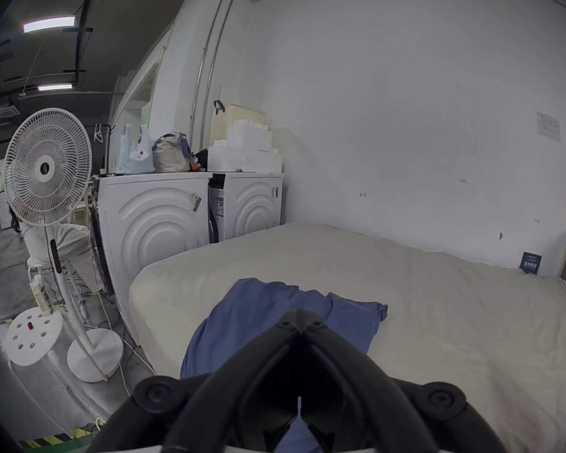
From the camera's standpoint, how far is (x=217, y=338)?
407mm

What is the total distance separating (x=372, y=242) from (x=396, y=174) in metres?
0.476

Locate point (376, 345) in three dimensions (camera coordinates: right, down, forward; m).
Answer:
(0.206, 0.274, 0.384)

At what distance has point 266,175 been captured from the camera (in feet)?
4.459

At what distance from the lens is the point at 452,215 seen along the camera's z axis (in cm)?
95.2

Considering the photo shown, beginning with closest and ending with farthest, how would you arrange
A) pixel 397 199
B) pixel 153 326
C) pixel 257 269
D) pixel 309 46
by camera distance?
pixel 153 326 < pixel 257 269 < pixel 397 199 < pixel 309 46

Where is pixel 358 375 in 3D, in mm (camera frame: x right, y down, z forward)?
(24, 50, 54)

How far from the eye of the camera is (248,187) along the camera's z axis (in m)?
1.244

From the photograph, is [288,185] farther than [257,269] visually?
Yes

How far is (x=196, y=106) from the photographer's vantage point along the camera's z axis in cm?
162.0

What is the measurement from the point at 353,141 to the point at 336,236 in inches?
26.43

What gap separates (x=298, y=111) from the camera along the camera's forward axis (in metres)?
1.486

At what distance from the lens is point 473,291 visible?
53.5 cm

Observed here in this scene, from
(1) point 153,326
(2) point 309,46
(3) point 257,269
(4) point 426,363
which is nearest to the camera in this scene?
(4) point 426,363

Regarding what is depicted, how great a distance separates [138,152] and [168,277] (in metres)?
0.583

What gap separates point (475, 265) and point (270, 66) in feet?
7.320

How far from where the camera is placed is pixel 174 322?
463 mm

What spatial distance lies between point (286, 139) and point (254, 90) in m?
0.686

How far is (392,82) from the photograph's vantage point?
1.012 meters

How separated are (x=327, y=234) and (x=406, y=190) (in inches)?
22.80

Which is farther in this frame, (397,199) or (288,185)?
(288,185)

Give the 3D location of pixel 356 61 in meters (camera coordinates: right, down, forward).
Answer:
(0.505, -1.216, 1.117)

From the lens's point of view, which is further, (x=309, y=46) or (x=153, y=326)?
(x=309, y=46)
